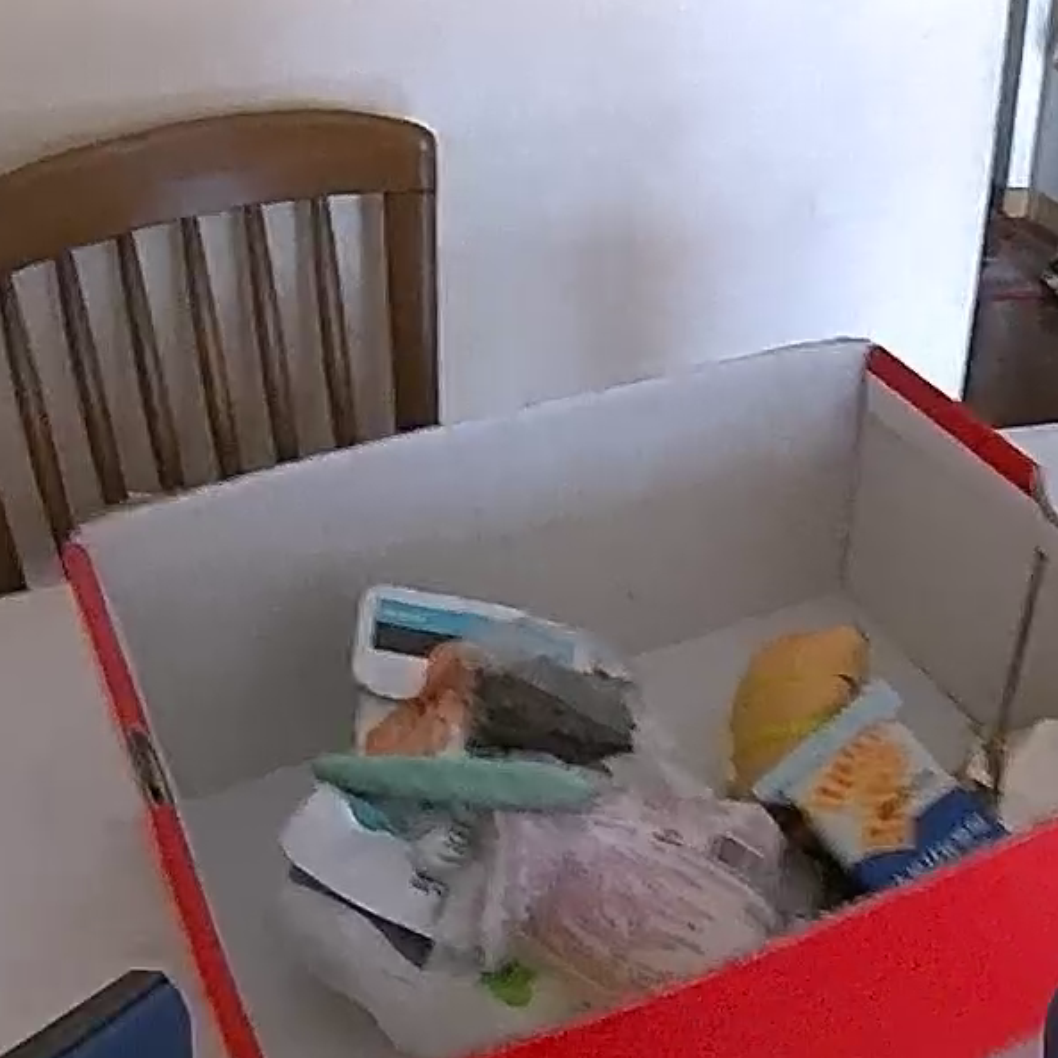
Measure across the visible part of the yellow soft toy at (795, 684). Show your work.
Real size: about 5.5 cm
Edges: (730, 746), (854, 628)
Apparent size = sqrt((854 - 730)^2 + (746 - 628)^2) = 171 px
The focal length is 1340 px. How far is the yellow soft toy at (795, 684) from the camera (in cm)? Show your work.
Distance from the camera = focal length * real size / apparent size = 1340 * 5.5 / 171 = 43.1 cm
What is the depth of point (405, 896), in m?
0.339
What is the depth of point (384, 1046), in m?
0.355
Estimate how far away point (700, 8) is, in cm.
109.3
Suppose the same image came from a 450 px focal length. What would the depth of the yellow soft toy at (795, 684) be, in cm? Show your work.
Distance from the camera = focal length * real size / apparent size = 450 * 5.5 / 171 = 14.5 cm
